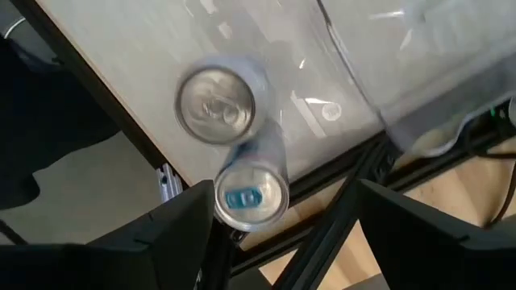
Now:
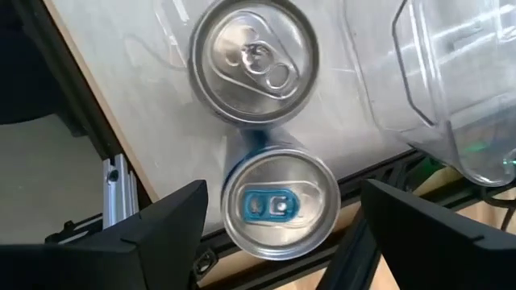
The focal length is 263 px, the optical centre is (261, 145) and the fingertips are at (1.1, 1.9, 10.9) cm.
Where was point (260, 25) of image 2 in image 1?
[210, 84]
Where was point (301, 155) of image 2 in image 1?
[259, 166]
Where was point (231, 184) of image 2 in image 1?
[217, 188]
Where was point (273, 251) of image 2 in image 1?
[254, 225]
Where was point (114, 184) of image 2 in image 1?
[166, 185]
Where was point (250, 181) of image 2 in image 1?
[227, 186]
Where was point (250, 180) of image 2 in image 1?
[227, 185]
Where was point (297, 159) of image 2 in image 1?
[256, 169]
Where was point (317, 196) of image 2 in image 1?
[274, 191]
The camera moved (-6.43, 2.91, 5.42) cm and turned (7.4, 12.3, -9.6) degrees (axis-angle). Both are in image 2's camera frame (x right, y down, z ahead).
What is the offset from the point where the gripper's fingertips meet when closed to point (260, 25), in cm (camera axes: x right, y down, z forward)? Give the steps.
Same point in image 1: (210, 84)
Lens distortion: small
Without the rotation = (210, 84) rotated by (-7.4, -12.3, 9.6) degrees = (159, 103)
Parallax in x = 159 - 260 = -101 px
Pixels from centre = 159 - 261 = -102 px
Depth = (focal length * move right - pixels from centre * move ahead) / parallax = (263 * (-6.43) - (-102) * 5.42) / (-101) = (-1691.09 - (-552.84)) / (-101) = -1138.25 / (-101) = 11.3 cm
Right of the camera = (x - centre x) * depth / focal length = (260 - 261) * 11.3 / 263 = 0.0 cm
Down from the camera = (y - centre y) * depth / focal length = (25 - 145) * 11.3 / 263 = -5.2 cm
From the fingertips = (right, down, depth) - fingertips = (0.0, -5.2, 11.3) - (1.1, 1.9, 10.9) = (-1.1, -7.1, 0.4) cm
If I closed now, would that point be between the fingertips? no
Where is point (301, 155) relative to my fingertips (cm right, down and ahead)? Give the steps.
Same point in image 1: (259, 166)
Lens distortion: small
Without the rotation = (259, 166) rotated by (-7.4, -12.3, 9.6) degrees = (195, 196)
Parallax in x = 195 - 301 = -106 px
Pixels from centre = 195 - 261 = -66 px
Depth = (focal length * move right - pixels from centre * move ahead) / parallax = (263 * (-6.43) - (-66) * 5.42) / (-106) = (-1691.09 - (-357.72)) / (-106) = -1333.37 / (-106) = 12.6 cm
Right of the camera = (x - centre x) * depth / focal length = (301 - 261) * 12.6 / 263 = 1.9 cm
Down from the camera = (y - centre y) * depth / focal length = (155 - 145) * 12.6 / 263 = 0.5 cm
From the fingertips = (right, down, depth) - fingertips = (1.9, 0.5, 12.6) - (1.1, 1.9, 10.9) = (0.8, -1.4, 1.7) cm
If I closed now, would that point be between the fingertips? no
